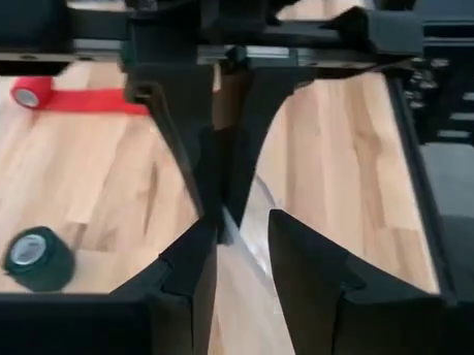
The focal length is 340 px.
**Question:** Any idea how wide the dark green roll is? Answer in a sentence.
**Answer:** That'd be about 6.7cm.

